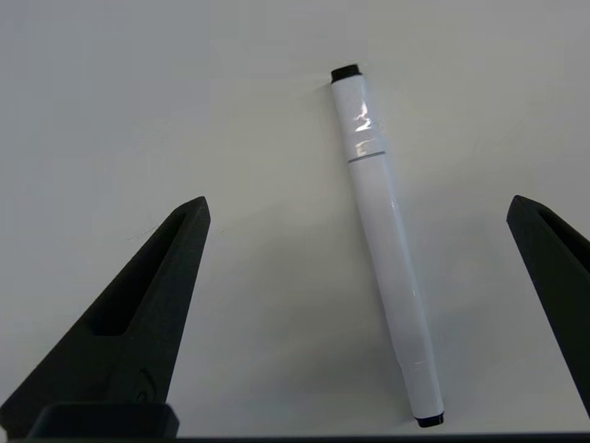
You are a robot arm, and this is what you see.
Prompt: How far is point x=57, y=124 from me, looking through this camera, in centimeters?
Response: Approximately 19 centimeters

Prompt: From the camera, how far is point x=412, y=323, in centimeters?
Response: Approximately 16 centimeters

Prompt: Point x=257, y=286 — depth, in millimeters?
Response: Approximately 182 millimeters

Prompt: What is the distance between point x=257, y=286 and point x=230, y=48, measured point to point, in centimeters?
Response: Approximately 11 centimeters

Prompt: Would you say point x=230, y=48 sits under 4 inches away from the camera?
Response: No

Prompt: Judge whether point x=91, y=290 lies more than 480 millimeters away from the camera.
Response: No

